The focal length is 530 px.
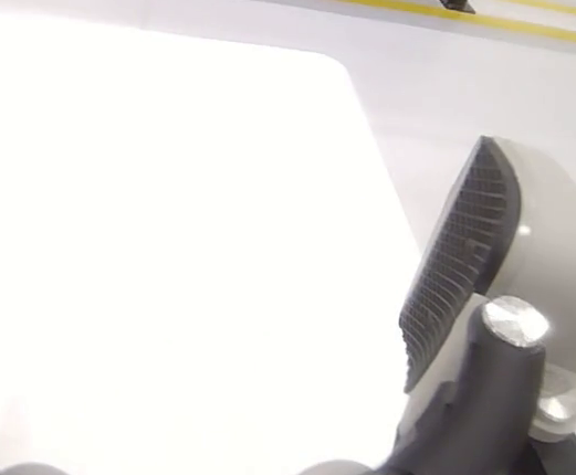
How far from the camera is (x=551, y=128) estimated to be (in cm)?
185.1

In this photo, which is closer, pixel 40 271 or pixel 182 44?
pixel 40 271

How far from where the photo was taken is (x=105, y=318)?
11.86 inches

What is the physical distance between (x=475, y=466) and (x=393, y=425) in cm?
24.5

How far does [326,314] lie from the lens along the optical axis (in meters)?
0.34

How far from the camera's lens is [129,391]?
28.0 centimetres

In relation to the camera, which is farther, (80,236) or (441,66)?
(441,66)

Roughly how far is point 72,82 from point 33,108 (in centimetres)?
4.8

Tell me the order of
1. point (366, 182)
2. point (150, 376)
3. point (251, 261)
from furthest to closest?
1. point (366, 182)
2. point (251, 261)
3. point (150, 376)

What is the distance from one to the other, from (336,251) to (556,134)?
5.641 ft

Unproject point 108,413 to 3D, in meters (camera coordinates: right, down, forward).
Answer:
(-0.091, 0.089, 0.270)

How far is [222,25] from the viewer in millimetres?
1760

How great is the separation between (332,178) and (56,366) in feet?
0.81

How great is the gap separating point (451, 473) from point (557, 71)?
93.91 inches

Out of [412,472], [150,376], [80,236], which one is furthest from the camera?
[80,236]

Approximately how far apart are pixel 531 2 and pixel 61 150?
2.59 meters

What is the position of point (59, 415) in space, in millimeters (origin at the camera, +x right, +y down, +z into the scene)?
(-114, 90, 262)

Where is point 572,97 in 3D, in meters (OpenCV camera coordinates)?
(1.015, -0.503, 2.023)

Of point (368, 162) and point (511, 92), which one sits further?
point (511, 92)

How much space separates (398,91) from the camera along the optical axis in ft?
5.79

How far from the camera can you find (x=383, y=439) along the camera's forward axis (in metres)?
0.30

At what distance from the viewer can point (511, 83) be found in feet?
6.49

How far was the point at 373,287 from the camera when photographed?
36.8 centimetres
